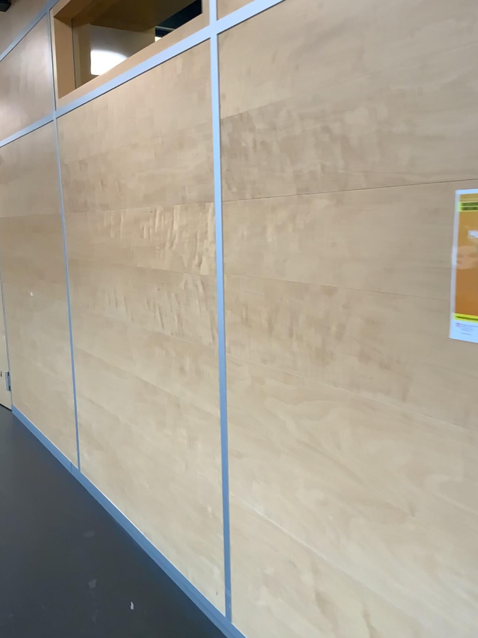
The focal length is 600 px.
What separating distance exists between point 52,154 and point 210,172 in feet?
6.08

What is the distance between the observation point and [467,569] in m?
1.26

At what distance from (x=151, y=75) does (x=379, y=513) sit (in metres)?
1.75

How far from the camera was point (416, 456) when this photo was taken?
1.35 m

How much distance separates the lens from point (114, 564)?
2.61 metres

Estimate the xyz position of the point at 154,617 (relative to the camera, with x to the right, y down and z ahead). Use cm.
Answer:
(-32, 113, 226)

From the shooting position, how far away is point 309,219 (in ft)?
5.18

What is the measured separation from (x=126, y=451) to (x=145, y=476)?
9.0 inches

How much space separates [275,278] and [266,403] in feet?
1.28

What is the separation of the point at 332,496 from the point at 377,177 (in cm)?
84

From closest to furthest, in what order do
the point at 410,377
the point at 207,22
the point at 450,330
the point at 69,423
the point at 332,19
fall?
1. the point at 450,330
2. the point at 410,377
3. the point at 332,19
4. the point at 207,22
5. the point at 69,423

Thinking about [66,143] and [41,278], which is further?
[41,278]

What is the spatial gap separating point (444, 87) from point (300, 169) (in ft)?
1.54

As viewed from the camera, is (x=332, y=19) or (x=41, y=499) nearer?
(x=332, y=19)

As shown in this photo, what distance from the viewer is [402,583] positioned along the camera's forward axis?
4.66 feet

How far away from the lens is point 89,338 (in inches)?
125

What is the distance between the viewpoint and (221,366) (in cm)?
205

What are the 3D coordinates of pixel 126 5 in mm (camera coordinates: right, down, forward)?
(-559, -1551, 2950)

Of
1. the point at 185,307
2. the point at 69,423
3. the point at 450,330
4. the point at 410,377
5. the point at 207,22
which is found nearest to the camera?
the point at 450,330

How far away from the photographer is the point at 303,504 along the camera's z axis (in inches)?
68.0

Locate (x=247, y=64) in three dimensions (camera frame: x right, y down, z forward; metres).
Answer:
(0.02, -0.74, 1.74)

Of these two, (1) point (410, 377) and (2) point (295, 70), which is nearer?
(1) point (410, 377)

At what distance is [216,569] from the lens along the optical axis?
2.22m
